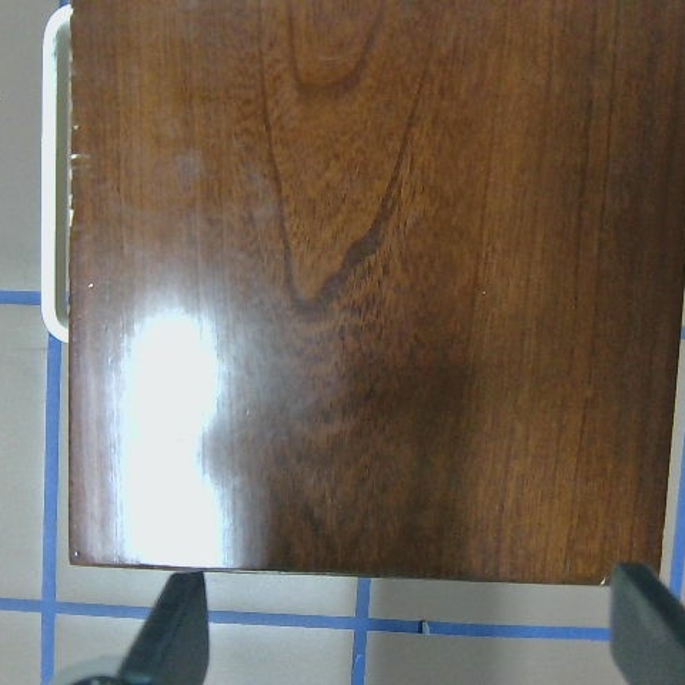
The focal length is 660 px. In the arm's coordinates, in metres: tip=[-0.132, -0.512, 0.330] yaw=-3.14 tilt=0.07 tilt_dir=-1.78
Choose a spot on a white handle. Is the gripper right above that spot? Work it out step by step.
White handle: at (54, 84)
Where the gripper would land: (379, 465)
Offset right in the picture: about -0.153 m
Offset up in the picture: about 0.180 m
Picture right, in the arm's axes = (cos(yaw), sin(yaw)) = (cos(-3.14), sin(-3.14)) = (-1.000, -0.002)
Picture up, in the arm's axes = (-sin(yaw), cos(yaw)) = (0.002, -1.000)
Move = offset right * picture right + offset up * picture up = -0.153 * (-1.000, -0.002) + 0.180 * (0.002, -1.000) = (0.153, -0.180) m
Goal = tip + move = (-0.132, -0.512) + (0.153, -0.180) = (0.021, -0.692) m
Distance to move = sqrt(0.153^2 + (-0.180)^2) = 0.236 m
Lined up (within 0.02 m)? 0.236 >= 0.02, so no
